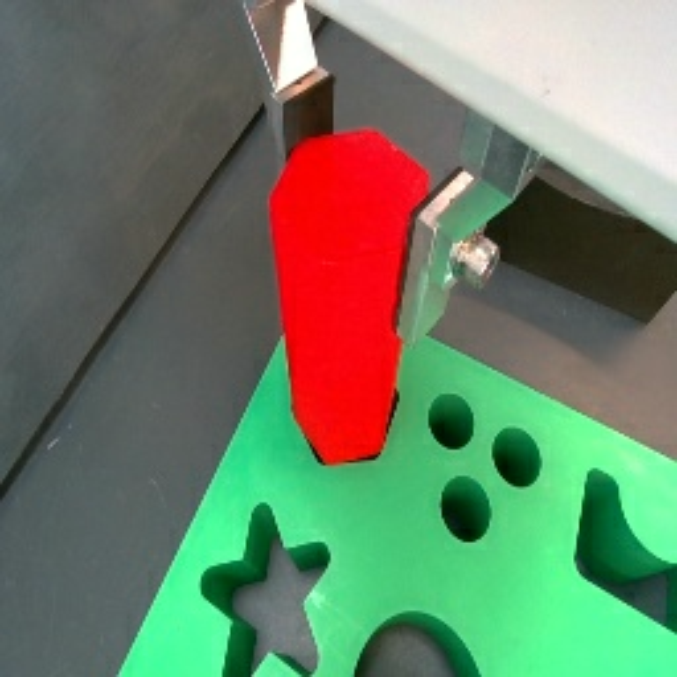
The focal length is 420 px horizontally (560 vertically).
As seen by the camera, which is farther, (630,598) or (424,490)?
(630,598)

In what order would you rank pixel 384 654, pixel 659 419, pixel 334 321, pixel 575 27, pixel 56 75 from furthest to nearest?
pixel 56 75 > pixel 659 419 > pixel 384 654 > pixel 334 321 > pixel 575 27

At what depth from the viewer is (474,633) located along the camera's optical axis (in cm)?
16.4

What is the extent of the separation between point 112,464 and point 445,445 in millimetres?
199

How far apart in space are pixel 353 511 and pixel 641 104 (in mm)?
155

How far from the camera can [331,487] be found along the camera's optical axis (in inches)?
7.46

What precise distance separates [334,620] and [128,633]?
12.1cm

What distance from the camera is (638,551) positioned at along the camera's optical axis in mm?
178

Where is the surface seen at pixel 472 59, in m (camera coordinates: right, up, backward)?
(0.025, 0.037, -0.071)

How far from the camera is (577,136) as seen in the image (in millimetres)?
65

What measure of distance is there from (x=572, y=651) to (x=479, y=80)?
0.168 metres

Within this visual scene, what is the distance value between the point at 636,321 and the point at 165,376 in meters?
0.314

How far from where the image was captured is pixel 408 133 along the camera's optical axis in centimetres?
35.4

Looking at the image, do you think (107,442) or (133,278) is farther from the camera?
(133,278)

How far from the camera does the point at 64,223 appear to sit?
0.268m

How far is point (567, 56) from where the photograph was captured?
6.4 centimetres

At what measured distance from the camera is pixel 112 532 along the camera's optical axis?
0.772ft

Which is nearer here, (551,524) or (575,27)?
(575,27)

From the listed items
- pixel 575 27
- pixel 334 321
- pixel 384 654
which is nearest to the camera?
pixel 575 27

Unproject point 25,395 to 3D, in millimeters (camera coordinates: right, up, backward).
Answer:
(-188, -25, -252)

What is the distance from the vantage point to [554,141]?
0.068 meters

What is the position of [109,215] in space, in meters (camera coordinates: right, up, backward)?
(-0.153, 0.066, -0.285)

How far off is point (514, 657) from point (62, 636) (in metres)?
0.222
